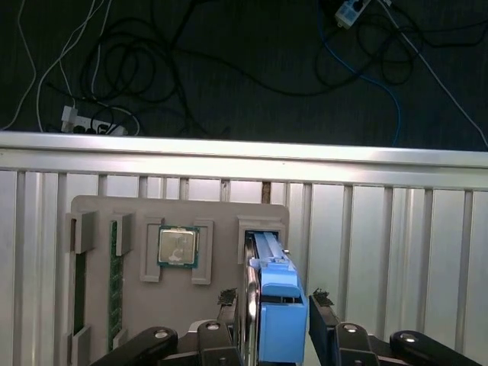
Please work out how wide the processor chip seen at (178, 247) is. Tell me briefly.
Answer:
About 3.6 centimeters.
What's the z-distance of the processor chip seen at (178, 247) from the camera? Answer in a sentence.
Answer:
That's 27.2 centimeters.
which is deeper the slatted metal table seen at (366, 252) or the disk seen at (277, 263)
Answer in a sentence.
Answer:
The slatted metal table is further.
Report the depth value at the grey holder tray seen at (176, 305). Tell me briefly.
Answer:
Roughly 28.5 centimeters.
